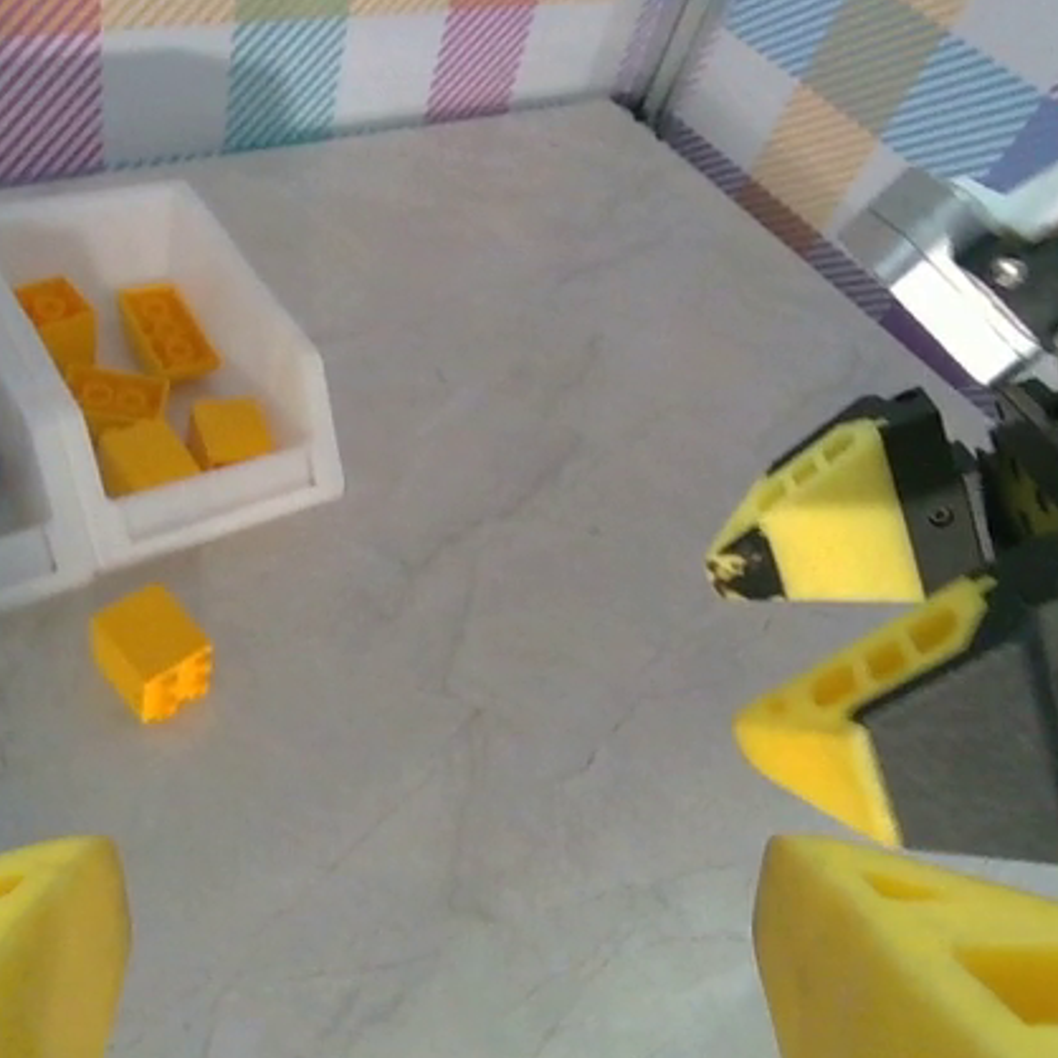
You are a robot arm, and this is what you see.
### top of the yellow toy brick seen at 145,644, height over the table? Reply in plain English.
It reaches 1.3 inches.

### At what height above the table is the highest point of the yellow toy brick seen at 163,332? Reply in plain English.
Its top is 1.0 inches up.

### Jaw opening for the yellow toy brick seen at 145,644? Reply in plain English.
Looks like 1.5 inches.

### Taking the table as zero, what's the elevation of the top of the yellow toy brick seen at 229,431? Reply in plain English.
It reaches 1.4 inches.

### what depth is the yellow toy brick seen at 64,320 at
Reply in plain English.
Depth: 18.5 inches.

